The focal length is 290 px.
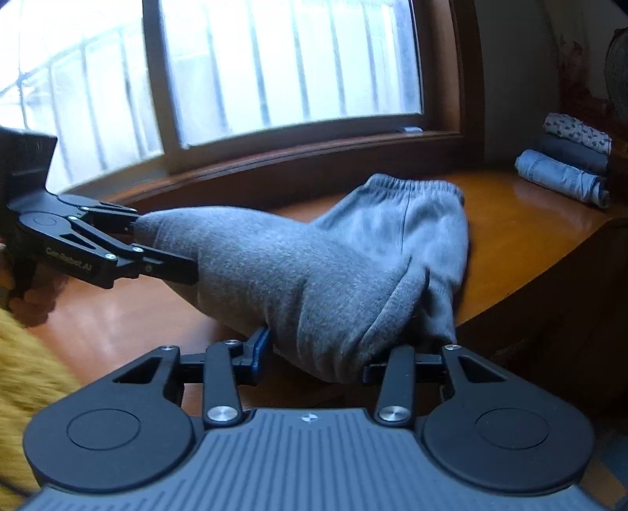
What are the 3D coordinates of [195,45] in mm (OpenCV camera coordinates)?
(-268, -478, 451)

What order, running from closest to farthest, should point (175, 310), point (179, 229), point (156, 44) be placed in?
point (179, 229) → point (175, 310) → point (156, 44)

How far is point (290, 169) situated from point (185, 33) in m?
0.411

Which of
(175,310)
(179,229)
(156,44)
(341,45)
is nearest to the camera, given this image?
(179,229)

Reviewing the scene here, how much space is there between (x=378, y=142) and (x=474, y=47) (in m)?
0.424

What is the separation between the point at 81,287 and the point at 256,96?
518 mm

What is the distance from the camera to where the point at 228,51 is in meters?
0.485

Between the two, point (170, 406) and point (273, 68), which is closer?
point (170, 406)

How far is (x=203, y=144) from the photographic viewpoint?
1.703 ft

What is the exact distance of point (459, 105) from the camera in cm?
57.9

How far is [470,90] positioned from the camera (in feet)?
1.866

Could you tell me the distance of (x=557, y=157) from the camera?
51.7 cm

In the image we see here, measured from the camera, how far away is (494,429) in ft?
0.157

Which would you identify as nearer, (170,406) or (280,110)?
(170,406)

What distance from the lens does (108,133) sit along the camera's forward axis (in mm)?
463

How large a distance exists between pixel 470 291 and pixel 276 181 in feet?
1.277

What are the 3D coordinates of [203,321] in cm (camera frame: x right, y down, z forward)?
(-10.9, 5.0, 25.6)

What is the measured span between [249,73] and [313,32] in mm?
189

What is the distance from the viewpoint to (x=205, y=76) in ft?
1.623

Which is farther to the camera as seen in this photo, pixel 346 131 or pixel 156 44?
pixel 346 131

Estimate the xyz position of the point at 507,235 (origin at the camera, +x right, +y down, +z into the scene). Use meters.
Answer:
(0.257, -0.045, 0.340)

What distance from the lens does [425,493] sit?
3.6 centimetres

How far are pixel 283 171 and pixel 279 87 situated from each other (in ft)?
0.777
